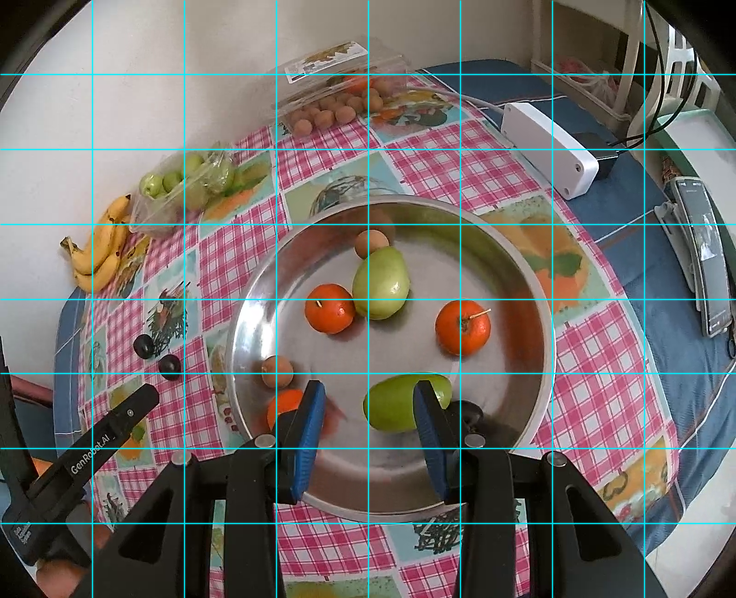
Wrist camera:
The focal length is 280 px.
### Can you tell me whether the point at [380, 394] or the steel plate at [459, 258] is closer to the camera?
point at [380, 394]

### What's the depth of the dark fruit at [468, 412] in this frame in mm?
162

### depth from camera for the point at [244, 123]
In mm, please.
350

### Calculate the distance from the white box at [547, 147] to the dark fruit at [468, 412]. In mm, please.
249

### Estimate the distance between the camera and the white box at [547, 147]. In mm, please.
193

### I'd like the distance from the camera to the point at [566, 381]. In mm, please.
164

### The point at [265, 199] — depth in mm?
290

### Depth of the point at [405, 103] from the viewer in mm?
301

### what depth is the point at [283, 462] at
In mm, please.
72

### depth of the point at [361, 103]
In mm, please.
295

